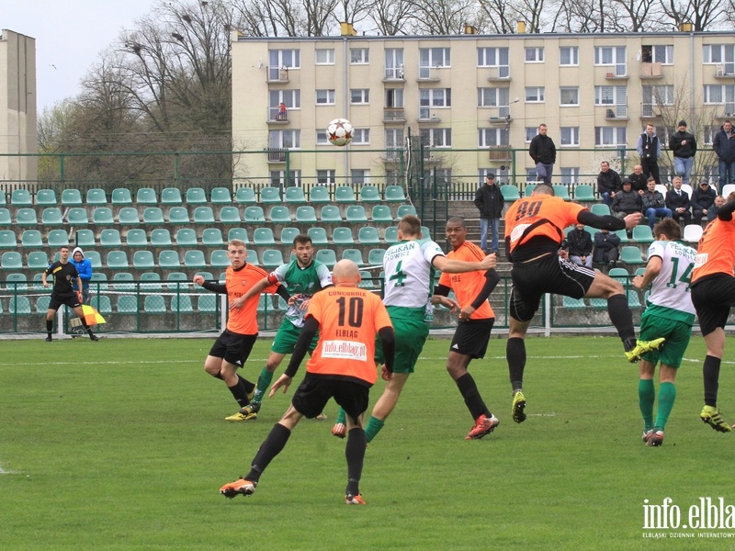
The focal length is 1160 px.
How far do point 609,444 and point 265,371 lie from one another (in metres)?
4.07

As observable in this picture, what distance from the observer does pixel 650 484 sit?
8.42 meters

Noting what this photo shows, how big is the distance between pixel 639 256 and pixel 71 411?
60.3 feet

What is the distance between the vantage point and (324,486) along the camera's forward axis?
8.57 metres

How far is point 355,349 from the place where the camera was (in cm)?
790

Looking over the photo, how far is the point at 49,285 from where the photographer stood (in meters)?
25.6

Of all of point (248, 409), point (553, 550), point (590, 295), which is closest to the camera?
point (553, 550)

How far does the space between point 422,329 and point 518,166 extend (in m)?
24.3

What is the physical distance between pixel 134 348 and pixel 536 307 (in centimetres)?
1366

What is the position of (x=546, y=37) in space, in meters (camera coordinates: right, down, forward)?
(11.73, -15.66, 76.18)

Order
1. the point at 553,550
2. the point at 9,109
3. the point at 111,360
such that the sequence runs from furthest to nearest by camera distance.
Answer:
the point at 9,109, the point at 111,360, the point at 553,550

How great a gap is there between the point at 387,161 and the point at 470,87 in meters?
43.2

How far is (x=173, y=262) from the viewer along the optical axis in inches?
1157

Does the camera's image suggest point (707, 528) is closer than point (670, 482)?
Yes

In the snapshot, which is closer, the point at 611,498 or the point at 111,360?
the point at 611,498

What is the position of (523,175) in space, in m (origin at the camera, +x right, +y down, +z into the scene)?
(4.50, -2.88, 33.53)

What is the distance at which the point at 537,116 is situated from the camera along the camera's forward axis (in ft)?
252

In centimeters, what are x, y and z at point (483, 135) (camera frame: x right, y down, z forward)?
(770, -928, 7689)

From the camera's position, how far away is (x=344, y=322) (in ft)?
26.0

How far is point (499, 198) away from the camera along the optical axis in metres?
28.3

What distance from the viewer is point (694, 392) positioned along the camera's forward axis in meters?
14.6

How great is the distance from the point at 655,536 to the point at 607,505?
942 millimetres

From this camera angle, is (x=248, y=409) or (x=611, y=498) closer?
(x=611, y=498)
